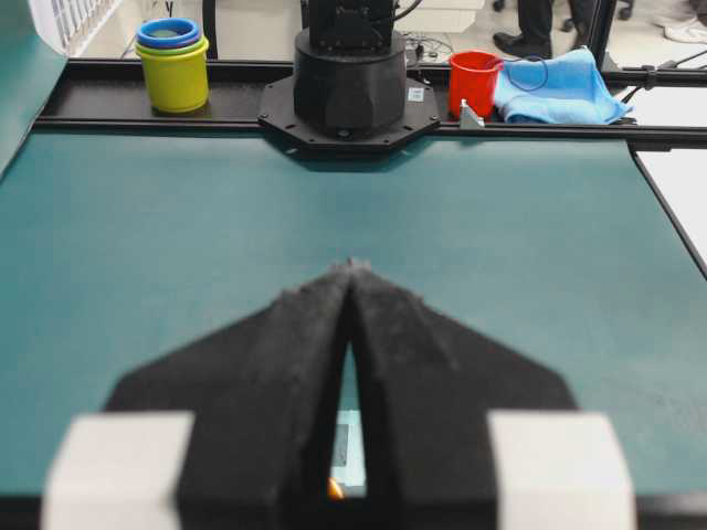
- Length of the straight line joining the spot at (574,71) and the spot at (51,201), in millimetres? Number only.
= 663
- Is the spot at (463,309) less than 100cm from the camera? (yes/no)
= yes
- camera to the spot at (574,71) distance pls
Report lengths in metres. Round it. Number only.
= 0.92
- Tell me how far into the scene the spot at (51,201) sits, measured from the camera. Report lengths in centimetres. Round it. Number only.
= 70
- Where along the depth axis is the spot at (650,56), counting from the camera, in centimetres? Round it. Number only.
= 266
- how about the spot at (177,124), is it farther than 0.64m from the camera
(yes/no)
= yes
